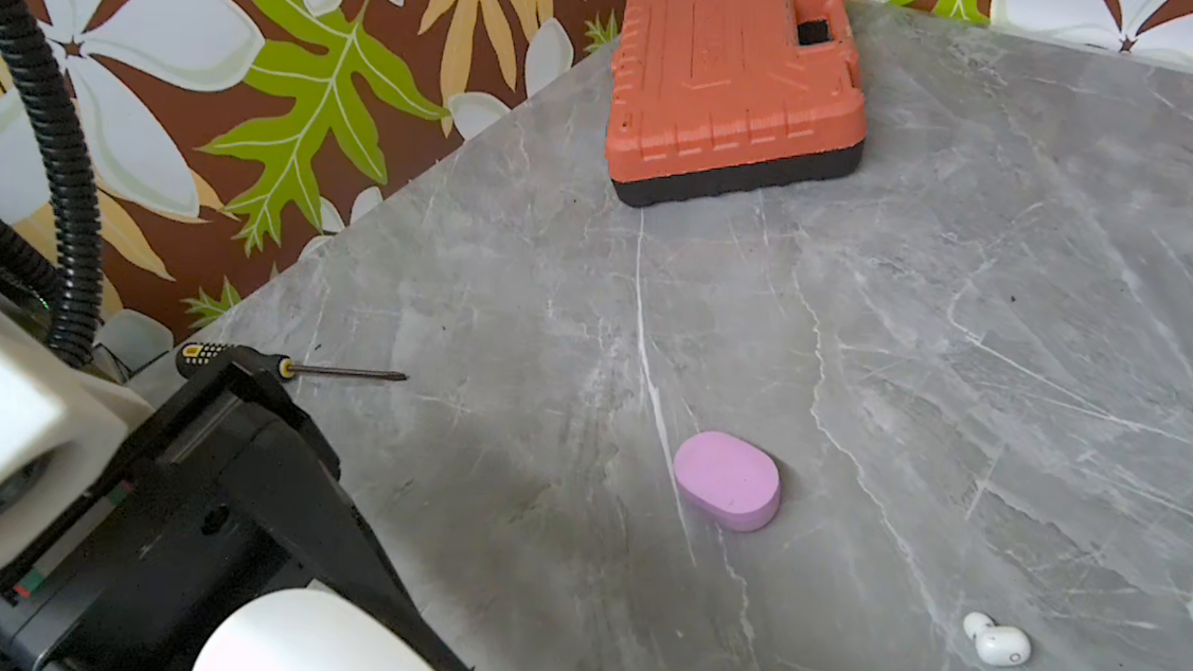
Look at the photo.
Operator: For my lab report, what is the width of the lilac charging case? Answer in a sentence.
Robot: My estimate is 4.2 centimetres.
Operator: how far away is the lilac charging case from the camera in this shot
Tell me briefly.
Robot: 37.8 centimetres, roughly.
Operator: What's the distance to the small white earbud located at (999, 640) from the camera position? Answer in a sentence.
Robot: Its depth is about 31.1 centimetres.
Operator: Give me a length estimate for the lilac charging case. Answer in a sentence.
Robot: It's about 6.1 centimetres long.
